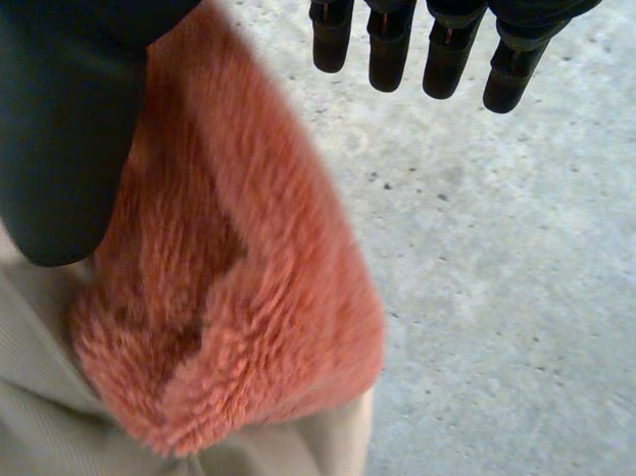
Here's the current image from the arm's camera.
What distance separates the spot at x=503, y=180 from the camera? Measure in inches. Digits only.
20.8
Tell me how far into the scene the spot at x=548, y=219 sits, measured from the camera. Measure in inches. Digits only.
20.9
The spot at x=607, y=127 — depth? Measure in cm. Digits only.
52.5
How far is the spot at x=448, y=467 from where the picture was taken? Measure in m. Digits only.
0.544
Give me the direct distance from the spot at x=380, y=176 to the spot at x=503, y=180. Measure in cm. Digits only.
16.3
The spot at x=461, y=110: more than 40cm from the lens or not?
yes
